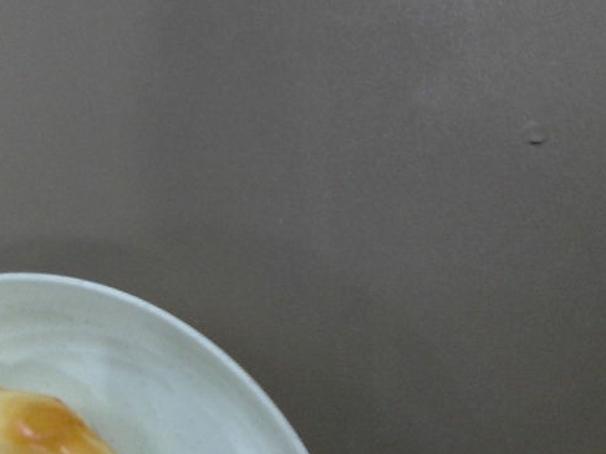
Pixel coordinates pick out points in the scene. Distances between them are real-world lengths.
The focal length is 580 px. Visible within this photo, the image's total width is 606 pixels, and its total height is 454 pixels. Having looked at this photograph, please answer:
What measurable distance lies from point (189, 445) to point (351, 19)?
0.137 meters

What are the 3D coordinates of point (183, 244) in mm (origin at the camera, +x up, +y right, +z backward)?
(-5, -37, -180)

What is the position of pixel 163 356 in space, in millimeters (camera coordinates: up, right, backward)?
(-38, -41, -170)

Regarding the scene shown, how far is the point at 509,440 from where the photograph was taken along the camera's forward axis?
159mm

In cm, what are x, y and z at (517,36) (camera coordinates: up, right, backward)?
(5.5, 6.2, -16.8)

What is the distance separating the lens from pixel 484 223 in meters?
0.165

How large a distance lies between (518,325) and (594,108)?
0.211 ft

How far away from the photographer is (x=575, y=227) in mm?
161

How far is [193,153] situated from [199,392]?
2.89 inches

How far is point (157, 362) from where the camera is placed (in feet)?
0.560

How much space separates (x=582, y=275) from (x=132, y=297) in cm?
12.7

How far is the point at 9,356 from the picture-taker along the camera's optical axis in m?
0.177

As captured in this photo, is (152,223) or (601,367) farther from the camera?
(152,223)

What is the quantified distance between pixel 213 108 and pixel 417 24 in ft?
0.221

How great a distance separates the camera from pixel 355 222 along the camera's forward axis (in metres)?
0.171

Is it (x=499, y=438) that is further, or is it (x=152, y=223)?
(x=152, y=223)

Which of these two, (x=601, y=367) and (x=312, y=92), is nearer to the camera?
(x=601, y=367)

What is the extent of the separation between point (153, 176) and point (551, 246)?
0.397 ft

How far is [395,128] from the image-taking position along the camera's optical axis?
17.2 centimetres

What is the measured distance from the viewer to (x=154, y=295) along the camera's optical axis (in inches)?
7.08

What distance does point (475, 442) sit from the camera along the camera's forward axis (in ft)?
0.525
